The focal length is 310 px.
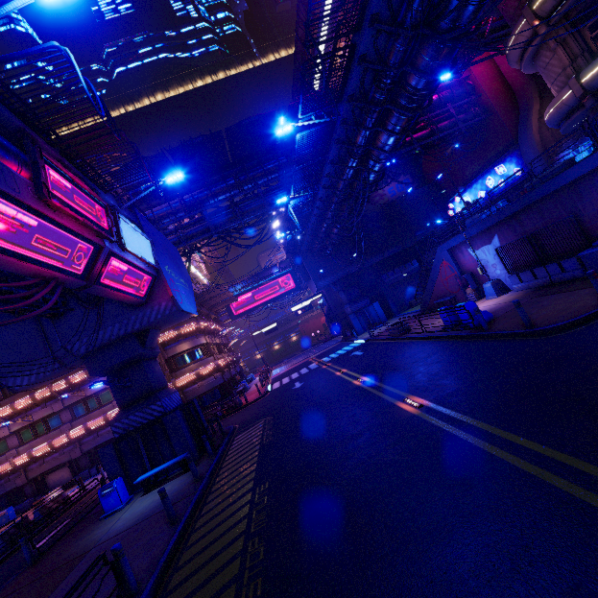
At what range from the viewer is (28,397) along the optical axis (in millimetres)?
28927

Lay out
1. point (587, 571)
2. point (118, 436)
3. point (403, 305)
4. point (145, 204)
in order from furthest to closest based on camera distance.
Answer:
1. point (403, 305)
2. point (145, 204)
3. point (118, 436)
4. point (587, 571)

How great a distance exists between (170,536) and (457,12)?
18.4 metres

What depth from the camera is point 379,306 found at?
37.5m

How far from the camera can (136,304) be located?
50.9 ft

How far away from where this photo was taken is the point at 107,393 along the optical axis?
30625mm

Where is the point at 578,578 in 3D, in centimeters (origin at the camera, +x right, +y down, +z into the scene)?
(302, 301, 332)

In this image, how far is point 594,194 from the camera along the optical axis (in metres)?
12.7

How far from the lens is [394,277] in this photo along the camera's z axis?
38.2 m

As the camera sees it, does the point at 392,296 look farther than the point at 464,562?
Yes

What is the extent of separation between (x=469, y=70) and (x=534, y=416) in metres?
35.6

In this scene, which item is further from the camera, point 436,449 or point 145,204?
point 145,204

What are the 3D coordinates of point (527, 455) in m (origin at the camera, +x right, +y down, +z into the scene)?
(4.01, 2.74, 5.39)

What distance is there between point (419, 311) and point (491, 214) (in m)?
14.5

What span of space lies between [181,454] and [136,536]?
554cm

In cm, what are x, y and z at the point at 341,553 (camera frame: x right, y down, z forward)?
(73, 435, 531)

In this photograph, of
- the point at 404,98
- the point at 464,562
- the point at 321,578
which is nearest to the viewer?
the point at 464,562

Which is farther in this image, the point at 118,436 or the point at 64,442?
the point at 64,442

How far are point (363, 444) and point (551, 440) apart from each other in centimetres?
462

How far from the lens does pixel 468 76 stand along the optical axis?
29.6m

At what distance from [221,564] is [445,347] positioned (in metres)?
12.1

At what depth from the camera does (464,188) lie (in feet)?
116

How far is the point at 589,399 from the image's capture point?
6.01 meters
